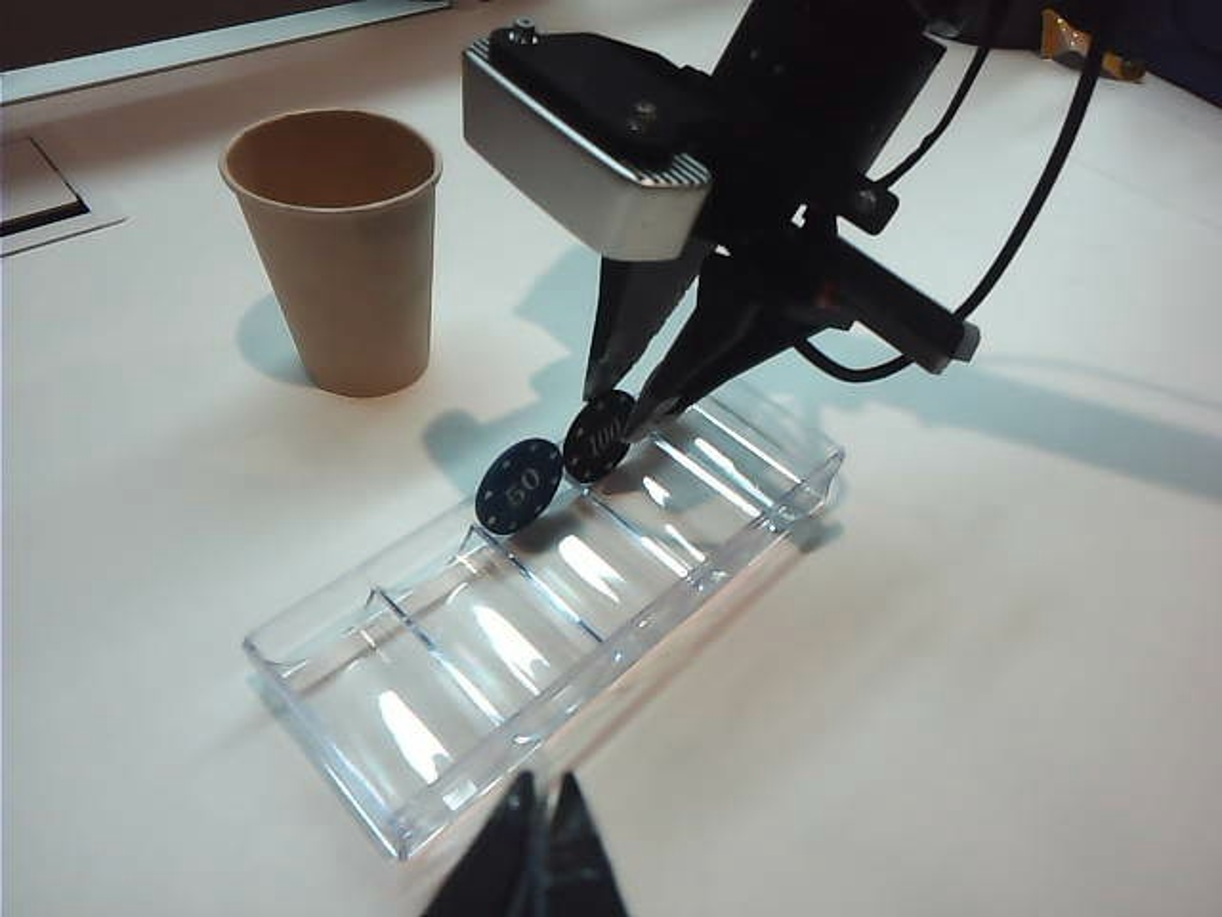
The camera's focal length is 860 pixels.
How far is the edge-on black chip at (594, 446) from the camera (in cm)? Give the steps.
True size ≈ 3.7 cm
Edge pixels: (578, 480), (622, 391)
Apparent size = √((622 − 578)² + (480 − 391)²) = 99 px
Depth = focal length × true size / apparent size = 860 × 3.7 / 99 = 32.1 cm
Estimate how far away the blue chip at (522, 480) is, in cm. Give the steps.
True size ≈ 3.6 cm
Edge pixels: (489, 527), (549, 443)
Apparent size = √((549 − 489)² + (527 − 443)²) = 103 px
Depth = focal length × true size / apparent size = 860 × 3.6 / 103 = 30.1 cm
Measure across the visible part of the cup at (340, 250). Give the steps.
True size ≈ 6.5 cm
Edge pixels: (271, 280), (435, 210)
Apparent size = √((435 − 271)² + (280 − 210)²) = 178 px
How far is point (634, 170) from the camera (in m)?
0.20
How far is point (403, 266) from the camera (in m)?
0.32
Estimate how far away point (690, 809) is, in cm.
25.2
